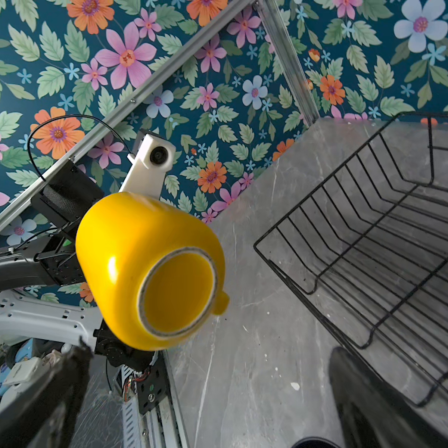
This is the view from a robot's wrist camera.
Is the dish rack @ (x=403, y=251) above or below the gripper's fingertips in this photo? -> Above
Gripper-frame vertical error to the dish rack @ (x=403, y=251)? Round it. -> 14 cm down
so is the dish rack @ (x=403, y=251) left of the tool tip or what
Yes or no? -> No
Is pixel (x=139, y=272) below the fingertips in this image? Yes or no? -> No
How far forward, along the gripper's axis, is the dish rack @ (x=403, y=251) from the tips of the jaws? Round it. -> Approx. 26 cm
